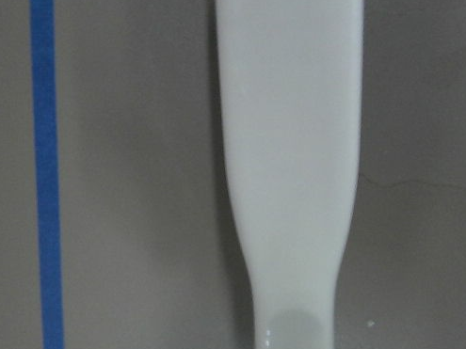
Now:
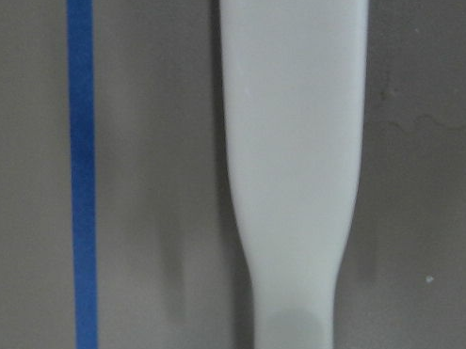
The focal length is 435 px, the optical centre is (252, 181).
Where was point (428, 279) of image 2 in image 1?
[370, 324]
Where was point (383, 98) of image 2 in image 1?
hidden
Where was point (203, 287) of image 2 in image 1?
[161, 332]
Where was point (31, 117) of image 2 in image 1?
[0, 178]
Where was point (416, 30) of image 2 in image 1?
hidden
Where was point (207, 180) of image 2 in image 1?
[162, 234]
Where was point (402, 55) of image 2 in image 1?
hidden
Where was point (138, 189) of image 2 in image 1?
[99, 243]
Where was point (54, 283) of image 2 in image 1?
[22, 330]
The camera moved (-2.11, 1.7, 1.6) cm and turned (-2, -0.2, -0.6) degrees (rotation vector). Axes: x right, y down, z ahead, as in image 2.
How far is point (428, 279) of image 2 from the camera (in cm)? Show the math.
In image 1: (370, 324)
Lens distortion: small
Without the rotation = (370, 324) rotated by (2, 0.2, 0.6) degrees = (369, 309)
Parallax in x = 369 - 428 = -59 px
Pixels from centre = 369 - 252 = 117 px
Depth = (focal length × move right - pixels from centre × move ahead) / parallax = (435 × (-2.11) - 117 × 1.6) / (-59) = (-917.85 - 187.2) / (-59) = -1105.05 / (-59) = 18.7 cm
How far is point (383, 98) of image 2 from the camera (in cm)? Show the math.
In image 1: hidden, so can't triangulate
Estimated depth ≈ 16.9 cm
